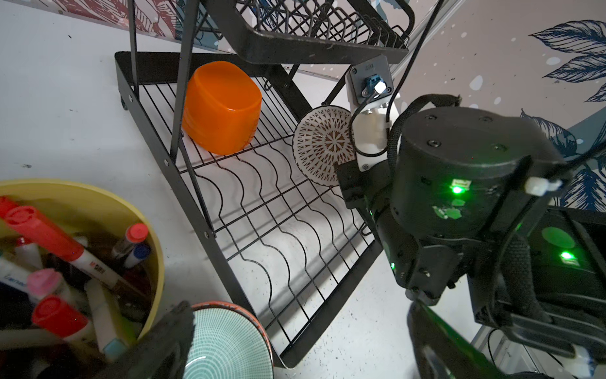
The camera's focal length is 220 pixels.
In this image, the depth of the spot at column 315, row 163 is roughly 14.0 in.
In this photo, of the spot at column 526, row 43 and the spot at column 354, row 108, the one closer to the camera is the spot at column 354, row 108.
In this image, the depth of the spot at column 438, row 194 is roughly 4.7 in.
